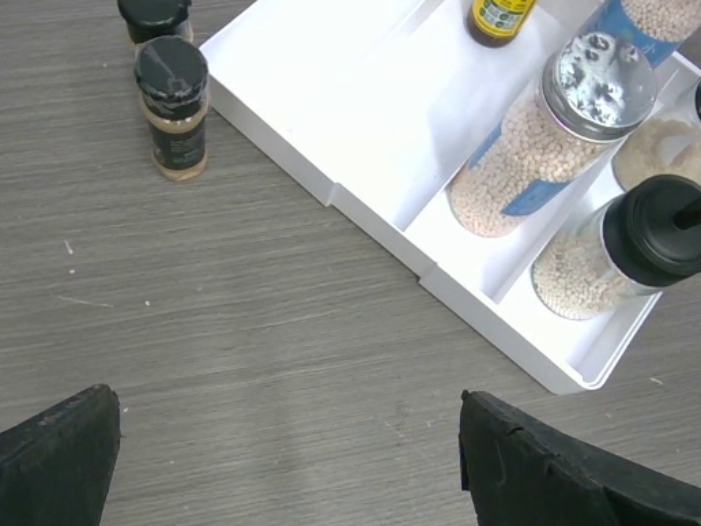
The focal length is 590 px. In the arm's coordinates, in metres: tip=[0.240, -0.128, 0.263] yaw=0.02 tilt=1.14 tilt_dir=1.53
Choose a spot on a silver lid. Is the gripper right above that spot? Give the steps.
Silver lid: at (600, 86)
Where the gripper would land: (243, 455)
Gap right in the picture ≈ 0.169 m
Gap up in the picture ≈ 0.176 m
Picture right, in the arm's axes = (cos(yaw), sin(yaw)) = (cos(0.02), sin(0.02)) = (1.000, 0.020)
Picture up, in the arm's axes = (-sin(yaw), cos(yaw)) = (-0.020, 1.000)
Move = gap right × picture right + gap up × picture up = 0.169 × (1.000, 0.020) + 0.176 × (-0.020, 1.000) = (0.165, 0.179) m
Target = tip + move = (0.240, -0.128) + (0.165, 0.179) = (0.405, 0.051) m
Distance to move = √(0.165² + 0.179²) = 0.243 m
Lined up (within 0.02 m)? 0.243 ≥ 0.02, so no
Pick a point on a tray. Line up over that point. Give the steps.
Tray: at (360, 93)
Where the gripper would land: (243, 455)
Gap right in the picture ≈ 0.080 m
Gap up in the picture ≈ 0.272 m
Picture right, in the arm's axes = (cos(yaw), sin(yaw)) = (cos(0.02), sin(0.02)) = (1.000, 0.020)
Picture up, in the arm's axes = (-sin(yaw), cos(yaw)) = (-0.020, 1.000)
Move = gap right × picture right + gap up × picture up = 0.080 × (1.000, 0.020) + 0.272 × (-0.020, 1.000) = (0.075, 0.274) m
Target = tip + move = (0.240, -0.128) + (0.075, 0.274) = (0.315, 0.146) m
Distance to move = √(0.075² + 0.274²) = 0.284 m
Lined up before the move (within 0.02 m)? 0.284 ≥ 0.02, so no
